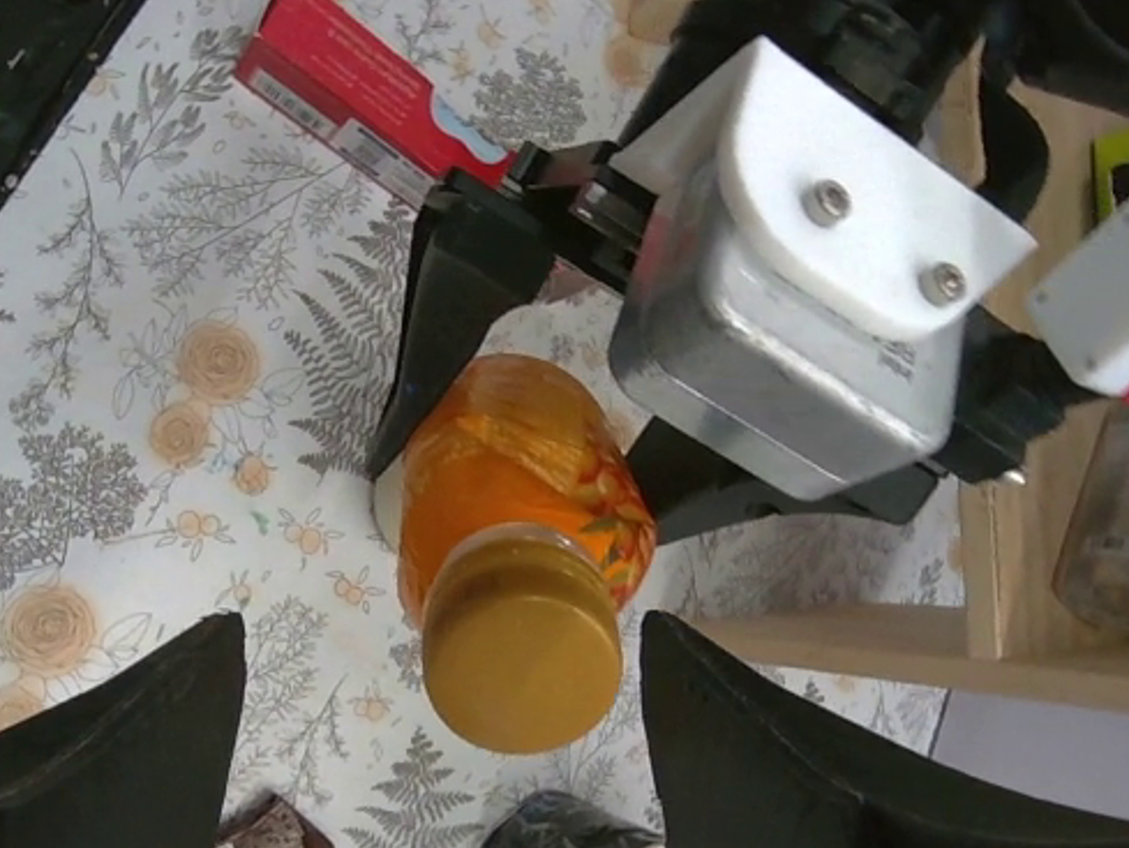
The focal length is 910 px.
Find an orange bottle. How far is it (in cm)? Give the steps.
Pixel: (527, 525)
Edge pixels: (400, 554), (649, 554)
Apparent size = 649 - 400 = 249 px
Physical size ~ 5.9 cm
Depth = focal length * physical size / apparent size = 910 * 5.9 / 249 = 21.6 cm
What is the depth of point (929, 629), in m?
0.469
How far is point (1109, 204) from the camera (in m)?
0.402
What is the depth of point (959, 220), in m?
0.122
